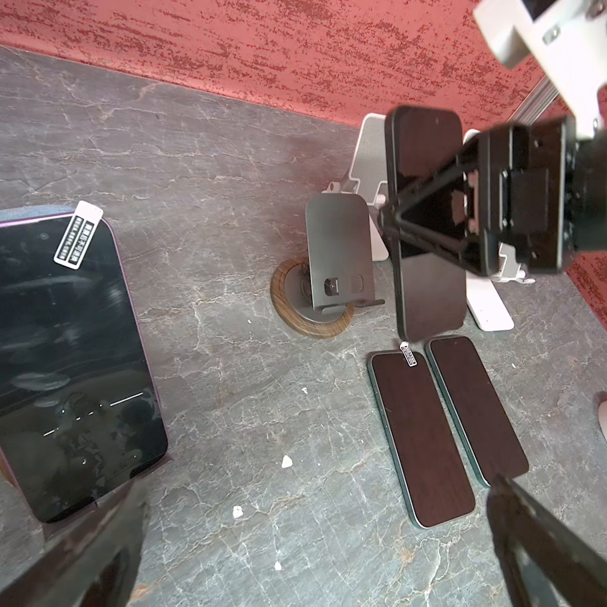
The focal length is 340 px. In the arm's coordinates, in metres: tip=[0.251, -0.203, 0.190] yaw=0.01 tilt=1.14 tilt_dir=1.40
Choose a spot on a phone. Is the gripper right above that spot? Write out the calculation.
Phone: at (429, 300)
Spot straight below the gripper: (213, 542)
Gap right in the picture ≈ 0.107 m
Gap up in the picture ≈ 0.128 m
Picture right, in the arm's axes = (cos(yaw), sin(yaw)) = (cos(0.01), sin(0.01)) = (1.000, 0.010)
Picture up, in the arm's axes = (-sin(yaw), cos(yaw)) = (-0.010, 1.000)
Move = gap right × picture right + gap up × picture up = 0.107 × (1.000, 0.010) + 0.128 × (-0.010, 1.000) = (0.106, 0.129) m
New position = tip + move = (0.251, -0.203) + (0.106, 0.129) = (0.357, -0.074) m
Distance to move = √(0.106² + 0.129²) = 0.167 m
Lined up (within 0.02 m)? 0.167 ≥ 0.02, so no
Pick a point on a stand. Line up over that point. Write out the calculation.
Stand: at (336, 242)
Spot straight below the gripper: (213, 542)
Gap right in the picture ≈ 0.059 m
Gap up in the picture ≈ 0.206 m
Picture right, in the arm's axes = (cos(yaw), sin(yaw)) = (cos(0.01), sin(0.01)) = (1.000, 0.010)
Picture up, in the arm's axes = (-sin(yaw), cos(yaw)) = (-0.010, 1.000)
Move = gap right × picture right + gap up × picture up = 0.059 × (1.000, 0.010) + 0.206 × (-0.010, 1.000) = (0.057, 0.207) m
New position = tip + move = (0.251, -0.203) + (0.057, 0.207) = (0.308, 0.004) m
Distance to move = √(0.057² + 0.207²) = 0.215 m
Already lined up (within 0.02 m)? 0.215 ≥ 0.02, so no
